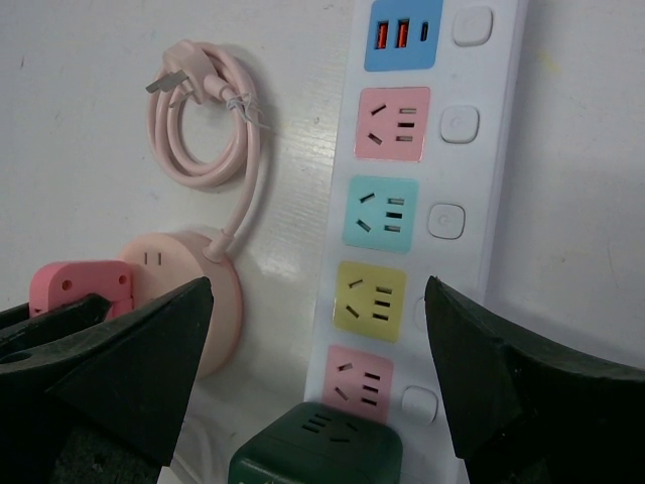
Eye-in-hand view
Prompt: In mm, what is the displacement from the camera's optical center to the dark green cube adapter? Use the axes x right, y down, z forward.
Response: (-6, 83, 159)

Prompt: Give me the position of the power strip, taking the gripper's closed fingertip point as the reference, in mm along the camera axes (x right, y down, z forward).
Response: (51, -96, 26)

